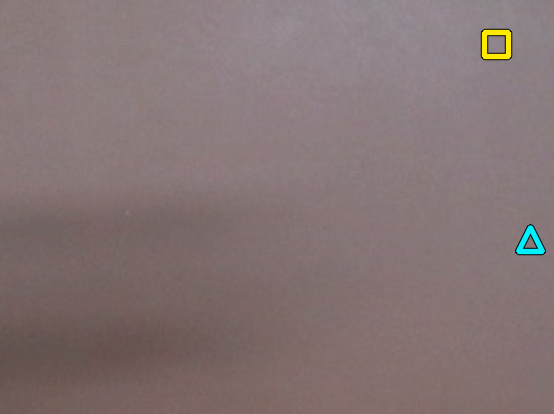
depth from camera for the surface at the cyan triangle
About 57.3 centimeters.
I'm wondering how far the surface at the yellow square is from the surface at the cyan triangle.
About 14.9 centimeters.
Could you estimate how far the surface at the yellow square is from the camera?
About 55.3 centimeters.
